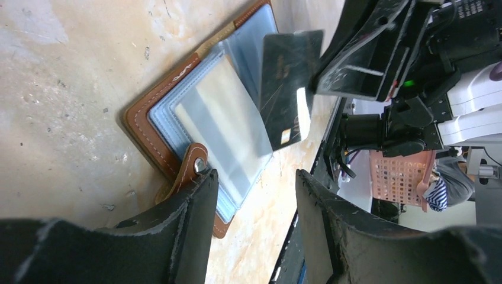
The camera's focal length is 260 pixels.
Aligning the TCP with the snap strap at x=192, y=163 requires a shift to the left.
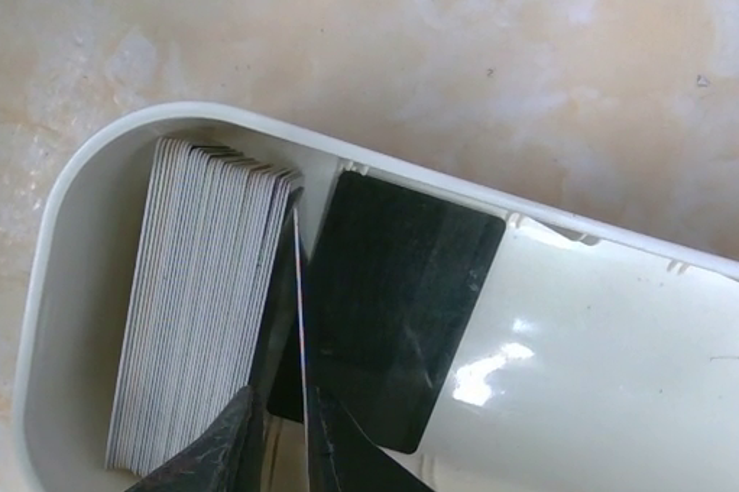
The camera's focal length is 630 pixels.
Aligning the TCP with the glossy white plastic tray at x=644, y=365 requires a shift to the right.
